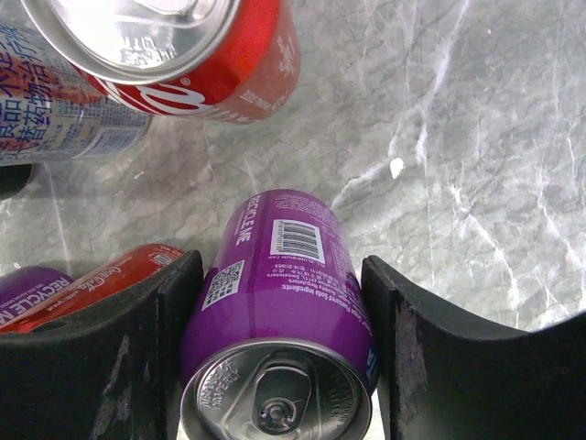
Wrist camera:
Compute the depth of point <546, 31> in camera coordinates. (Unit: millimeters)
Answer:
180 mm
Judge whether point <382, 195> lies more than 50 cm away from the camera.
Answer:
no
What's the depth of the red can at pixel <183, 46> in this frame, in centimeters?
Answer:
8.5 cm
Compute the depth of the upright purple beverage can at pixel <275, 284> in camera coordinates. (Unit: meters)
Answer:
0.099 m
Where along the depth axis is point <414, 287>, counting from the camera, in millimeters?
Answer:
106 mm
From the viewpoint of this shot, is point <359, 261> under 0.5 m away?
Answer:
yes
